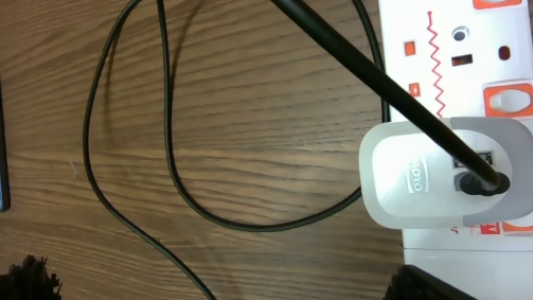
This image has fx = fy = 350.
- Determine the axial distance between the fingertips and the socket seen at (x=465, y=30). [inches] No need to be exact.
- About 4 inches
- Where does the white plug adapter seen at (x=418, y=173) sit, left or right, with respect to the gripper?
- Right
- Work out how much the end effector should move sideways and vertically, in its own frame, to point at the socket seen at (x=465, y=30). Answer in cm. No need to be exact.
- Right 12 centimetres; up 6 centimetres
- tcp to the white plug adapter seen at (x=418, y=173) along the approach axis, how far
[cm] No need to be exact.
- About 6 centimetres
